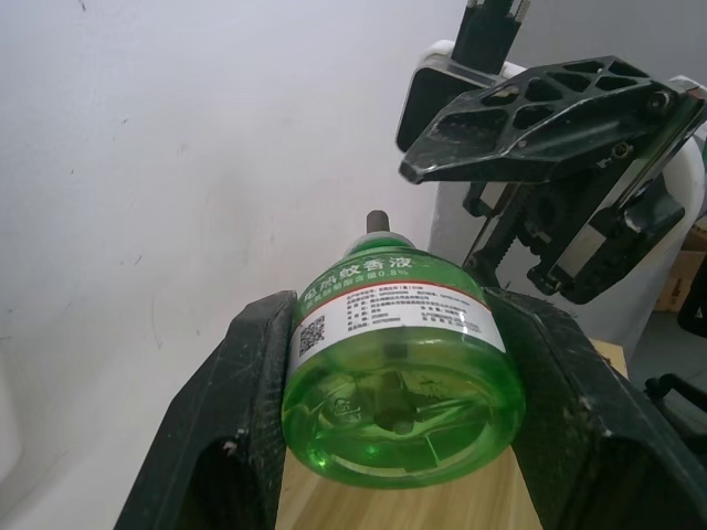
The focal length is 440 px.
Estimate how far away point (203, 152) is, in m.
0.243
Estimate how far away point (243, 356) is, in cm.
6.8
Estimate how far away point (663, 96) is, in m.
0.102
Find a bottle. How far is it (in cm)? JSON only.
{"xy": [403, 366], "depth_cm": 6.7}
